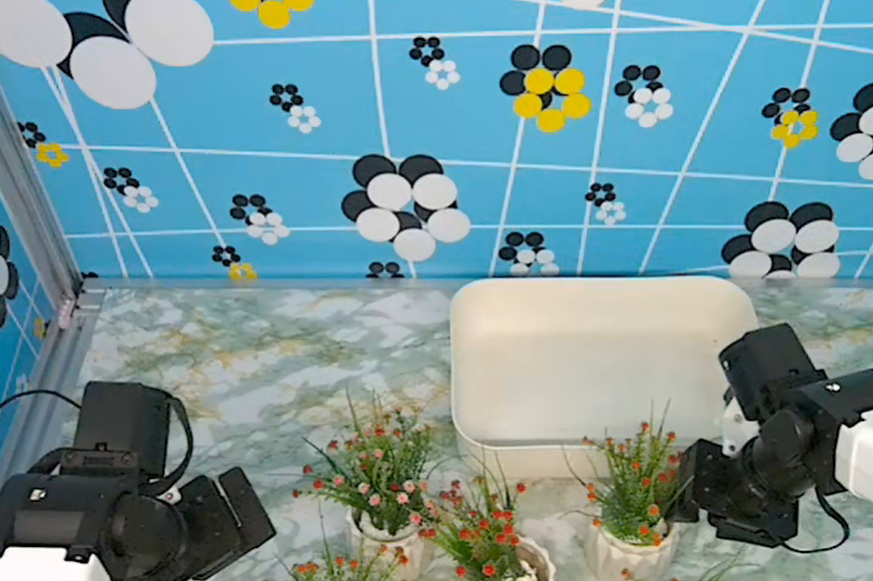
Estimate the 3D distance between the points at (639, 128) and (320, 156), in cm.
37.8
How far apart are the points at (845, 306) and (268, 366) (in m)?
0.745
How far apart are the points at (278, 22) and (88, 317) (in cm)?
48.0
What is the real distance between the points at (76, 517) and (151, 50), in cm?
65.1
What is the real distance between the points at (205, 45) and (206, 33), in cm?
1.4
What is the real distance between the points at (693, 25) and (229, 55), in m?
0.505
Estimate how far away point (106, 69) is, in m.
1.022
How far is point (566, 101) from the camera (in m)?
1.062
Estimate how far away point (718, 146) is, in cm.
111.0
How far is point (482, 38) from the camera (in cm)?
100.1
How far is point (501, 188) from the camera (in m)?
1.163
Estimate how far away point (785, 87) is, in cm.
104.9
